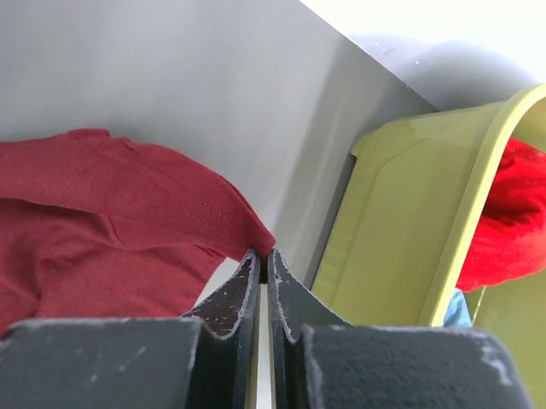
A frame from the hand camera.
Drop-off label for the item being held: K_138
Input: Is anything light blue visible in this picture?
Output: Yes, a bit of something light blue is showing on the right.
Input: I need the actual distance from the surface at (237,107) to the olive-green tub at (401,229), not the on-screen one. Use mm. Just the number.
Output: 178
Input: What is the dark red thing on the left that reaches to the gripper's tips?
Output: It is a piece of dark red cloth.
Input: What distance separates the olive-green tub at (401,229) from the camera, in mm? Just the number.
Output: 267
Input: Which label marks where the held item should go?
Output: The held item should go to K_138.
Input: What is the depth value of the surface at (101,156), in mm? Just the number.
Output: 205
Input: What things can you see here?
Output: Dark red cloth, yellow-green tub, bright red fabric, black gripper fingers
